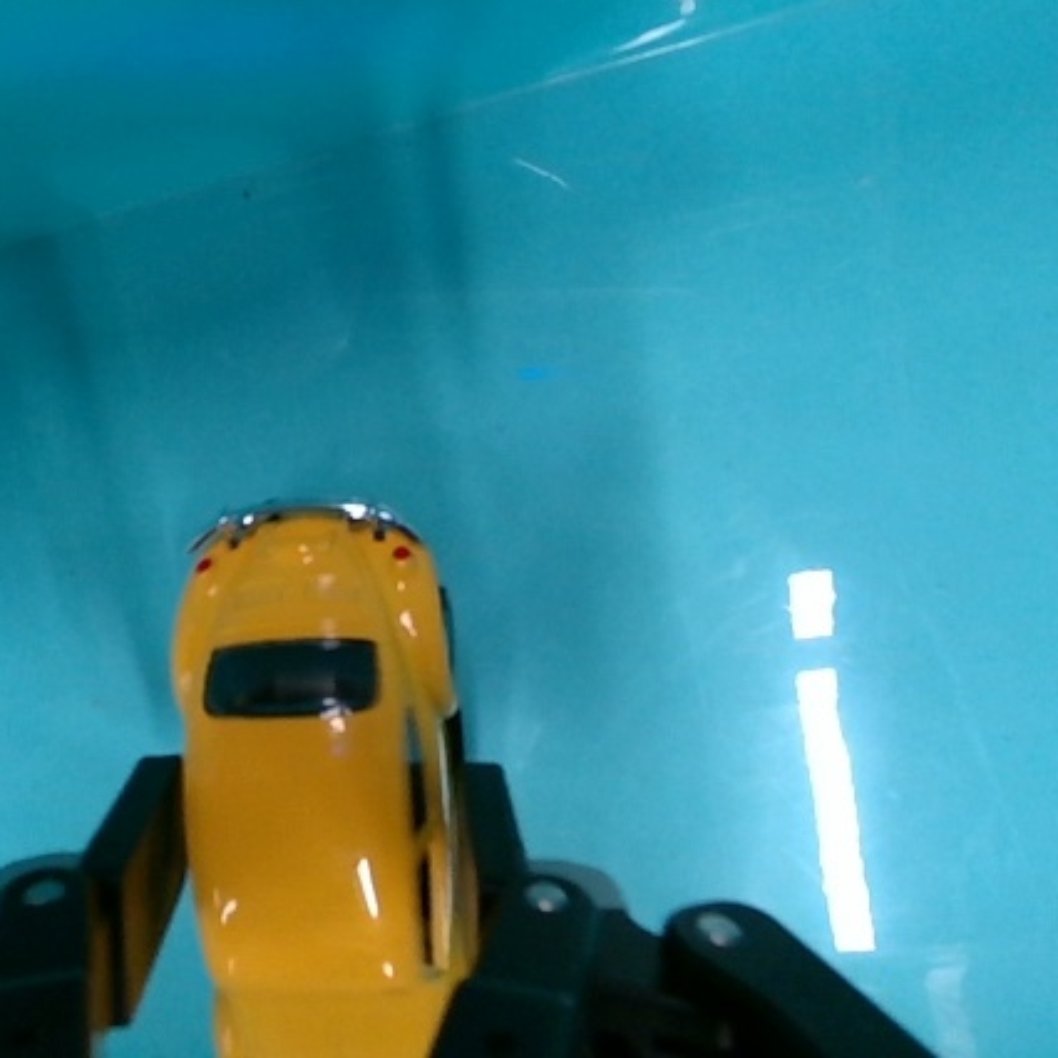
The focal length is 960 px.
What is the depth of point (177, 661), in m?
0.14
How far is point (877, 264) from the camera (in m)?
0.15
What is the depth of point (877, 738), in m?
0.16
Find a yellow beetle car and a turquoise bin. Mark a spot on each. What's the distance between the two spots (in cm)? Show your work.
Yellow beetle car: pixel (314, 679), depth: about 13.7 cm
Turquoise bin: pixel (689, 232), depth: about 15.4 cm
Difference across the image: about 9.0 cm
Depth difference = 15.4 - 13.7 = 1.7 cm
Total distance = sqrt(difference across the image^2 + depth difference^2) = sqrt(9.0^2 + 1.7^2) = 9.2 cm
